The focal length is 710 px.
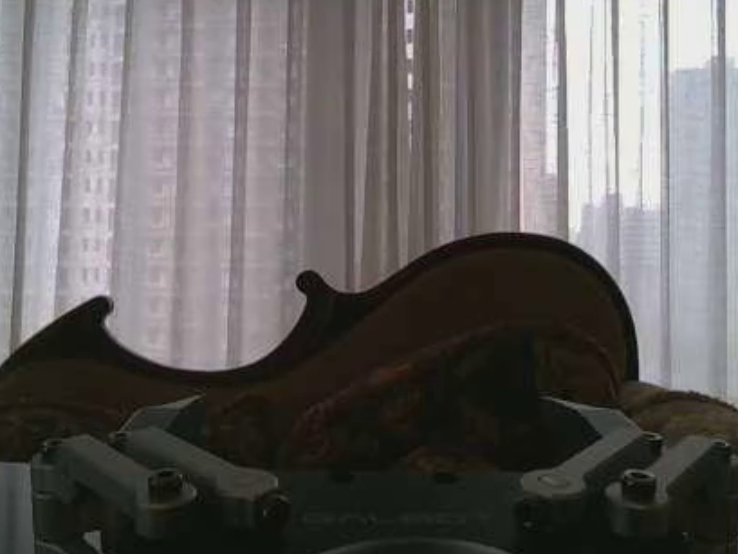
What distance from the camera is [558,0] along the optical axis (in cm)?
231.7

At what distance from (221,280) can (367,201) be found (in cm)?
54.7

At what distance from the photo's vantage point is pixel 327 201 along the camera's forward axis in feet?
7.597

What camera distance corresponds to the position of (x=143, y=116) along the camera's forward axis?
7.630 ft

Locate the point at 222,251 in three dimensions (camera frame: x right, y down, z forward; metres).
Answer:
(-0.482, -0.085, 2.315)

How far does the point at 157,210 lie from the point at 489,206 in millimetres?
1097

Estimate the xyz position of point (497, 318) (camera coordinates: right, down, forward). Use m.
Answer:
(0.294, 0.094, 1.640)

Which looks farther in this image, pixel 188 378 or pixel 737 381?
pixel 737 381

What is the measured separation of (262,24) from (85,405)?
1391 millimetres

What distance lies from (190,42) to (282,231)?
2.350 ft

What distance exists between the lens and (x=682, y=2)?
2292 millimetres

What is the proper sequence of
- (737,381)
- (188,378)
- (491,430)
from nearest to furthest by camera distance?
(491,430), (188,378), (737,381)

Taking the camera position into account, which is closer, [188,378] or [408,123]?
[188,378]

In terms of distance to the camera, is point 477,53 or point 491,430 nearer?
point 491,430

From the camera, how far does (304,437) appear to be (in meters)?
1.459

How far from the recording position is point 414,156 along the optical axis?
2309 millimetres

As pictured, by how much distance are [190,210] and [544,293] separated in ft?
4.029

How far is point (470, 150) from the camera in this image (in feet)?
7.604

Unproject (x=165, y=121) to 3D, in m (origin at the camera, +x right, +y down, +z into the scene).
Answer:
(-0.683, -0.522, 2.323)

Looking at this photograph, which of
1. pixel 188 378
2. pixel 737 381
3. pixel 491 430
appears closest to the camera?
pixel 491 430

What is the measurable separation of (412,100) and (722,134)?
1001 mm

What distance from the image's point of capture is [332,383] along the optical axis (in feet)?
5.423

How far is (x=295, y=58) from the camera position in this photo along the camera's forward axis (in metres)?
2.317
